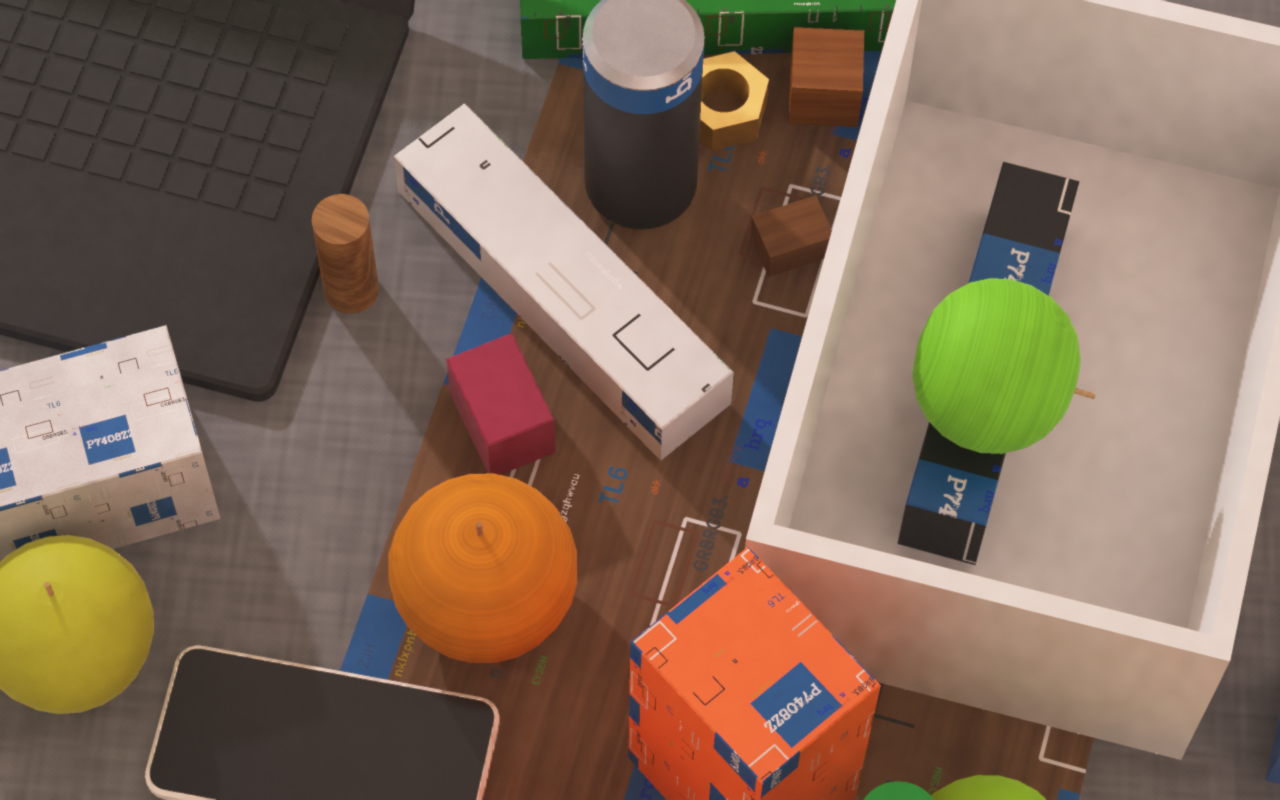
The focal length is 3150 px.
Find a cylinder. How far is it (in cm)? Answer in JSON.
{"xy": [345, 253], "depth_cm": 140.9}
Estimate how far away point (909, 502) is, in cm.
136.9
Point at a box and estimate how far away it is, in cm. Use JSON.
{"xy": [747, 696], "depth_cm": 123.3}
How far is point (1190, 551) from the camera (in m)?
1.410
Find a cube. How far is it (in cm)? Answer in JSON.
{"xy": [826, 77], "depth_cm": 148.0}
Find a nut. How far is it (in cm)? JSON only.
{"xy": [741, 84], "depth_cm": 150.3}
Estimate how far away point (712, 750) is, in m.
1.246
